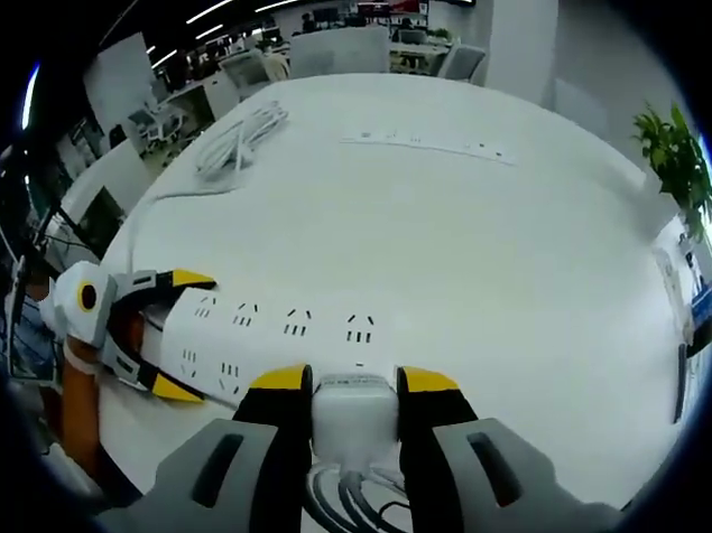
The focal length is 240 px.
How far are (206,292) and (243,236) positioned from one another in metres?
0.087

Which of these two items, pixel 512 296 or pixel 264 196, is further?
pixel 264 196

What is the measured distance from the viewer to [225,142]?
1.046 feet

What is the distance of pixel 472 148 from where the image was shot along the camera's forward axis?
344 millimetres

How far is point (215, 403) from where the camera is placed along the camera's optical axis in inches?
6.28

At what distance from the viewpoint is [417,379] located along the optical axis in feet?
0.309

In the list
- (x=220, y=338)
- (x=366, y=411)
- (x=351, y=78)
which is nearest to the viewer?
(x=366, y=411)

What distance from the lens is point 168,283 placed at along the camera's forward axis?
7.43 inches

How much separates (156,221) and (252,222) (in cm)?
23.0

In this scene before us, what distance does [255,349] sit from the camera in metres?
0.164

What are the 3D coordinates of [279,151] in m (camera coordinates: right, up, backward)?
(-0.132, 0.200, -0.363)

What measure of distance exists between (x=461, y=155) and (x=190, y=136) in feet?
11.104

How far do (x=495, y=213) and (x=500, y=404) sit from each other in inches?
8.72

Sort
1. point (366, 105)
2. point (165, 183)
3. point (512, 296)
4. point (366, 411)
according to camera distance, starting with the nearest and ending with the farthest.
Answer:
1. point (366, 411)
2. point (512, 296)
3. point (165, 183)
4. point (366, 105)

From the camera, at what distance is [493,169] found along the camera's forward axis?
0.310 m

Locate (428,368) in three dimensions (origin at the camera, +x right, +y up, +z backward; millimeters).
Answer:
(59, -82, -172)

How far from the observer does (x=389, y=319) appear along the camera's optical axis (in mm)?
197

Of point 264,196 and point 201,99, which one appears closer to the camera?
point 264,196

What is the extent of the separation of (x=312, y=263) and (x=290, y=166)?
18.9 cm

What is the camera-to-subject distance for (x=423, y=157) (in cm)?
32.5

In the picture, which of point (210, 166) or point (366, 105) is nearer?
point (210, 166)

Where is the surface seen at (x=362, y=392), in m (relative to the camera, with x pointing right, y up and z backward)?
(0.003, -0.053, -0.090)

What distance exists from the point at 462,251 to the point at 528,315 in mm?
98
